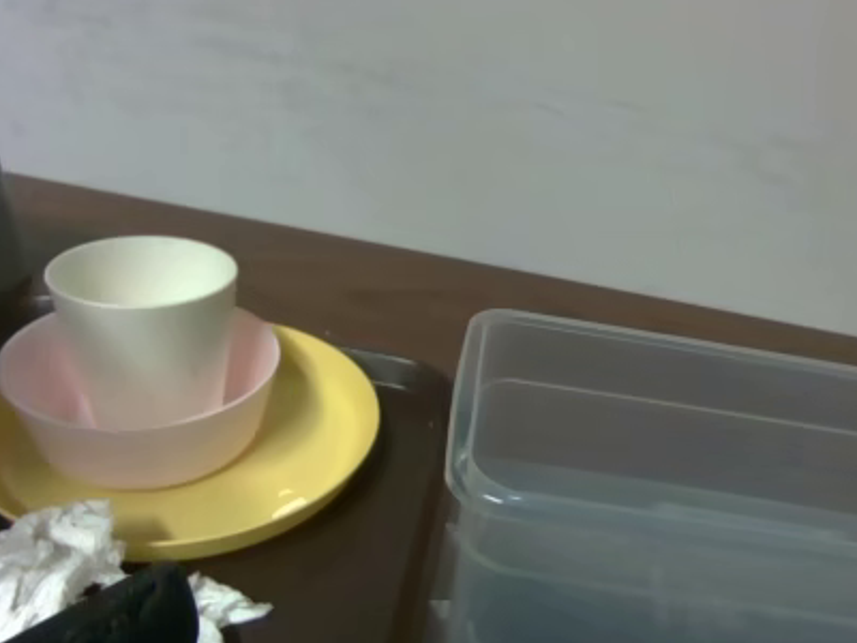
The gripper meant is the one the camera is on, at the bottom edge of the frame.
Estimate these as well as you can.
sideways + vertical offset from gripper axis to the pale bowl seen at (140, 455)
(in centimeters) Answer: Left 16.4 centimeters / down 8.5 centimeters
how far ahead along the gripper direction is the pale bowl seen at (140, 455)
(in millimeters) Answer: About 178 millimeters
